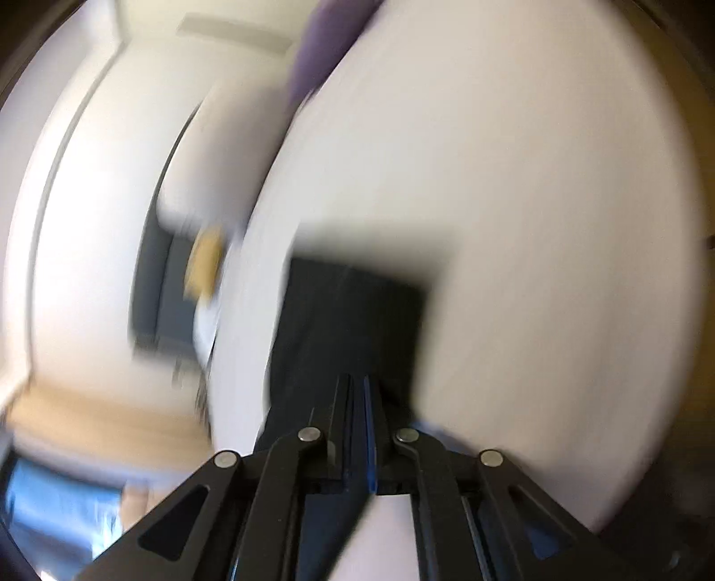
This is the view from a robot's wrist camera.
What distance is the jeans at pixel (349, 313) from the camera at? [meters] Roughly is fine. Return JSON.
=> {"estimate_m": 0.16}
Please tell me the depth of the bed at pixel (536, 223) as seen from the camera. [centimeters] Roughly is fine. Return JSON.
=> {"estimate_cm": 8}
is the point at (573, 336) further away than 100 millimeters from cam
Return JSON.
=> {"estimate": false}
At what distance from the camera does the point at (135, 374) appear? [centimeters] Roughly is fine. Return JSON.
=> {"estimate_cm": 157}
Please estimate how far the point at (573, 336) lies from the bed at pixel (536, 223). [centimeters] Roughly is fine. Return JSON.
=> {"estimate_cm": 4}
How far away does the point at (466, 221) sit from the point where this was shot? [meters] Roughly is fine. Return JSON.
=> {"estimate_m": 0.11}
